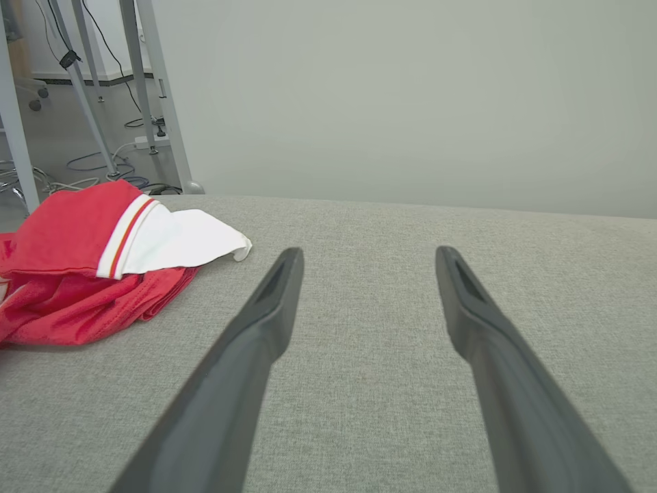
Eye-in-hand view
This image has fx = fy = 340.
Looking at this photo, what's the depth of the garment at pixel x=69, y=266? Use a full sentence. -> The scene depth at the garment at pixel x=69, y=266 is 0.259 meters.
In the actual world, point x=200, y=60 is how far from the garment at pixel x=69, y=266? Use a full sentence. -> The 3D distance between point x=200, y=60 and the garment at pixel x=69, y=266 comes to 0.489 meters.
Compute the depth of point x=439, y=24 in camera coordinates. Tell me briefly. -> The depth of point x=439, y=24 is 0.500 meters.
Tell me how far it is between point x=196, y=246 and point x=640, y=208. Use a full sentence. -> Measured point to point, point x=196, y=246 and point x=640, y=208 are 0.816 meters apart.
